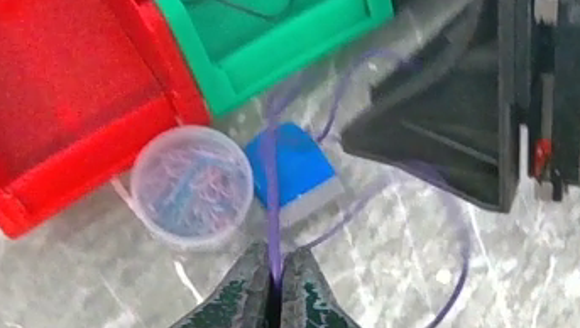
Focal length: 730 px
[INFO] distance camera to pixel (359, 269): 40.8 centimetres
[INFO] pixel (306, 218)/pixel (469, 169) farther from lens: pixel (306, 218)
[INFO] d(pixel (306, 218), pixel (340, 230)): 2.0 centimetres
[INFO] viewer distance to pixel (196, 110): 38.7 centimetres
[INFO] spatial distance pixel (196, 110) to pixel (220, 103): 1.3 centimetres
